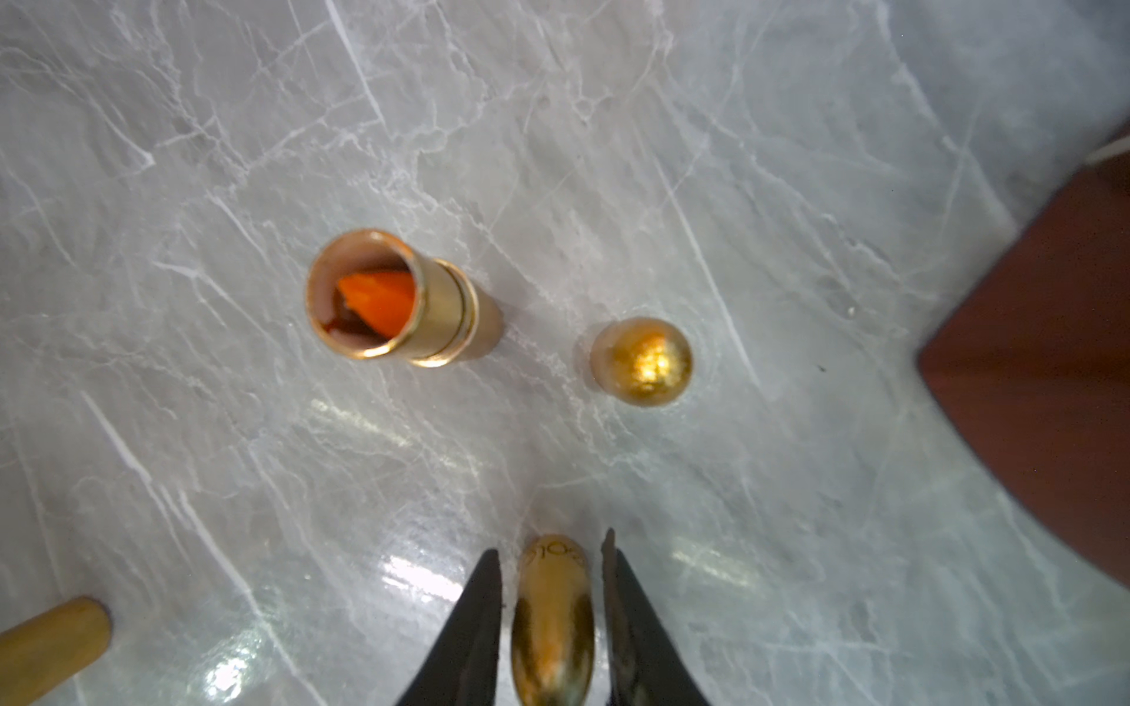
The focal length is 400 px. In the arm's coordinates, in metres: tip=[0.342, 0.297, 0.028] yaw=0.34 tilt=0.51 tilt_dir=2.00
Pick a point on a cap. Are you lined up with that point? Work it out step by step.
Cap: pixel (554, 623)
Where the gripper would land: (555, 570)
Offset right in the image ≈ 0.000 m
Offset up in the image ≈ -0.002 m
Image right, in the arm's axes = (cos(yaw), sin(yaw)) = (cos(0.34), sin(0.34)) = (0.943, 0.333)
Image up, in the arm's axes = (-sin(yaw), cos(yaw)) = (-0.333, 0.943)
Move = offset right × image right + offset up × image up = 0.000 × (0.943, 0.333) + (-0.002) × (-0.333, 0.943) = (0.001, -0.002) m
Goal = tip + move = (0.342, 0.297) + (0.001, -0.002) = (0.343, 0.295) m
Length of the move = √(0.001² + (-0.002)²) = 0.002 m
Lined up (within 0.02 m)? 0.002 < 0.02, so yes
